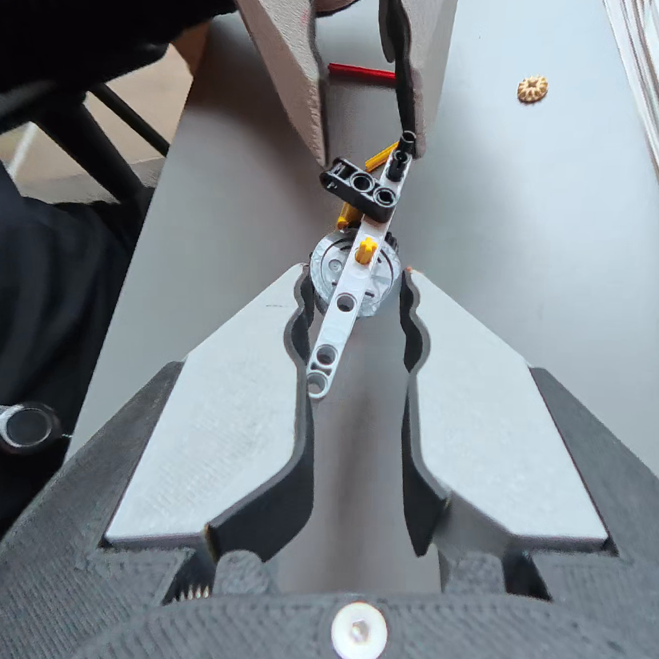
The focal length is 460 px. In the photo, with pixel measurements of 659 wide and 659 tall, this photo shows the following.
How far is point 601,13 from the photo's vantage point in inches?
7.67

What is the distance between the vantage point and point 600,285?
0.16 meters

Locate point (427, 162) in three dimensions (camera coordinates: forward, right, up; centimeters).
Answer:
(20.8, 4.7, 7.9)

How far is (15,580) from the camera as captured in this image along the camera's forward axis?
62mm

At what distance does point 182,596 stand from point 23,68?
0.42 m

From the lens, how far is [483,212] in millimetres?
187

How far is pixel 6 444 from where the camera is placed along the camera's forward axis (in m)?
0.27

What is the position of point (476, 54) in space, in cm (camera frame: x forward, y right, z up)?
(21.8, 7.5, 13.7)

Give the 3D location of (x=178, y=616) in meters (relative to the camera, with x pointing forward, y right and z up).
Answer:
(0.053, -0.016, -0.031)

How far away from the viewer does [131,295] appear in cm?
26.2

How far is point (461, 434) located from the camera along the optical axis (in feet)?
0.26

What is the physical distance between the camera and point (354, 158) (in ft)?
0.75

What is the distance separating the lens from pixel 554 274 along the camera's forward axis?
166mm
